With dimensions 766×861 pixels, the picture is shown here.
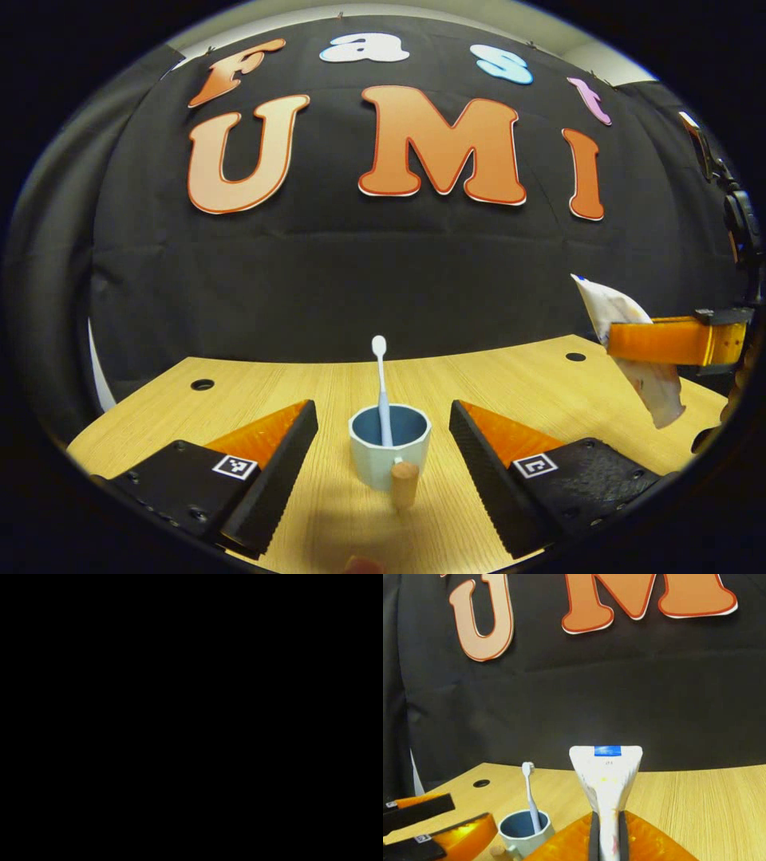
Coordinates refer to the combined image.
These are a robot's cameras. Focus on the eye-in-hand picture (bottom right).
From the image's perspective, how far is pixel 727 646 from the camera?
35.6 centimetres

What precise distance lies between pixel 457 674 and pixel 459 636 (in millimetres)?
138

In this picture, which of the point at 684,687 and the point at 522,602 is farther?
the point at 522,602

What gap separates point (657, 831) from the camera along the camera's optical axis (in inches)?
4.29

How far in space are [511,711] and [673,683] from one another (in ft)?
1.407

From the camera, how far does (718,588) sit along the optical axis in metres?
0.315

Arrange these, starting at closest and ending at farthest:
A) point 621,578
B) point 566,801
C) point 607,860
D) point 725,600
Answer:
point 607,860 → point 725,600 → point 621,578 → point 566,801

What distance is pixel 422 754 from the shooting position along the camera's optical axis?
0.837 metres

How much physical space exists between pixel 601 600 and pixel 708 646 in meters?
0.235

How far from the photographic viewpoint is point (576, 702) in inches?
21.76

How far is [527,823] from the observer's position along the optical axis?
12.05 inches

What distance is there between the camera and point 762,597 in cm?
28.1

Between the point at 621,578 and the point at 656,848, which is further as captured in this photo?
the point at 621,578

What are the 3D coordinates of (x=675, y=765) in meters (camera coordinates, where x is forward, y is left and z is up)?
(0.490, -0.220, -0.123)

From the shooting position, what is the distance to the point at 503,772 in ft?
2.271

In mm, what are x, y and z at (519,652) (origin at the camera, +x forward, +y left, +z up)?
(578, 140, 182)

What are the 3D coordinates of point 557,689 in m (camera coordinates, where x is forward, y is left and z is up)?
(0.564, 0.040, 0.073)

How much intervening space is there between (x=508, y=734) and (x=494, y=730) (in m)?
0.057

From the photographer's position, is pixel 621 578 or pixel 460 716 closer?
pixel 621 578

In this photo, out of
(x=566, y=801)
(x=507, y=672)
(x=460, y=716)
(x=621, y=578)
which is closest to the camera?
(x=621, y=578)

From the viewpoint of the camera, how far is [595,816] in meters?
0.132

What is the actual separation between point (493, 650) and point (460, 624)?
0.625ft

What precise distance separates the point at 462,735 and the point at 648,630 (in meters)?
0.719
